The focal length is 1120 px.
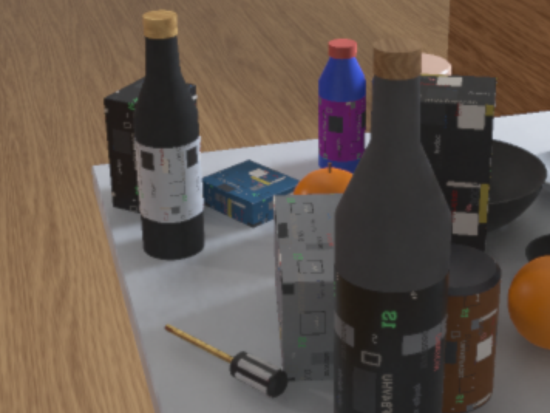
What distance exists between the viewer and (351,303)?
730mm

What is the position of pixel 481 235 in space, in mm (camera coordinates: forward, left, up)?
(914, -168, -24)

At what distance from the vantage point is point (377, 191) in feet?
2.29

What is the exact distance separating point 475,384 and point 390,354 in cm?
12.7

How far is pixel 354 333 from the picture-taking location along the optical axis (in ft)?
2.42

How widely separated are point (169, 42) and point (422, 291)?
38.8 cm

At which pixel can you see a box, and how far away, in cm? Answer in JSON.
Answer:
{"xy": [305, 283], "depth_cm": 84.8}

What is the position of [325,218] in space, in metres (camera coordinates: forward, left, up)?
(0.941, -0.042, -0.010)

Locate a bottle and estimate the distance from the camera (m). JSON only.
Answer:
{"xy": [342, 109], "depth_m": 1.203}

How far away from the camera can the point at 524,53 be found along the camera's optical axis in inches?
107.96

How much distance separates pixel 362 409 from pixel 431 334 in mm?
72

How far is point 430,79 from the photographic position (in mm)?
919

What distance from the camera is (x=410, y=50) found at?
0.67m

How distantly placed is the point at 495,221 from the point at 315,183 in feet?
0.57

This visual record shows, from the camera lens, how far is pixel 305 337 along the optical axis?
0.87 meters

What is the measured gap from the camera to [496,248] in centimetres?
107.7
